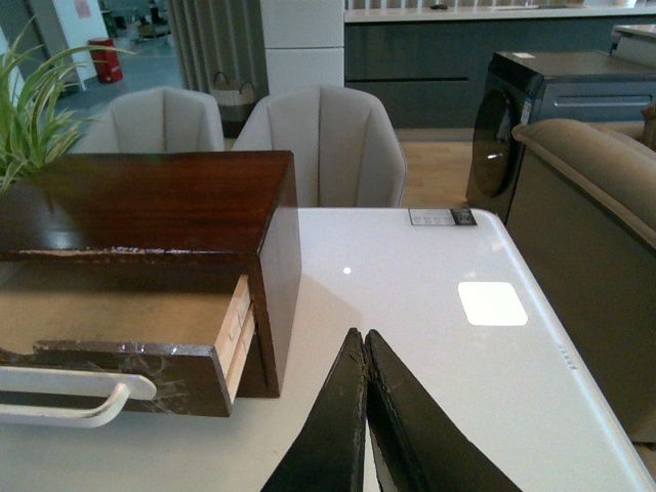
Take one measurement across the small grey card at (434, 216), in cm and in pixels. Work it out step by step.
Real size ≈ 13.5 cm
Edges: (410, 216), (473, 216)
Size in the image = 473 - 410 = 63 px
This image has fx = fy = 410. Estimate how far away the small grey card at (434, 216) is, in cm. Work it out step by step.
Depth = focal length · real size / size in the image = 410 · 13.5 / 63 = 87.9 cm
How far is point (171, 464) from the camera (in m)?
0.428
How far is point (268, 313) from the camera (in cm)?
40.7
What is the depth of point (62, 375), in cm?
31.0
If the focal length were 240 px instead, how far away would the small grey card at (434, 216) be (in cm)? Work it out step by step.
Depth = focal length · real size / size in the image = 240 · 13.5 / 63 = 51.4 cm
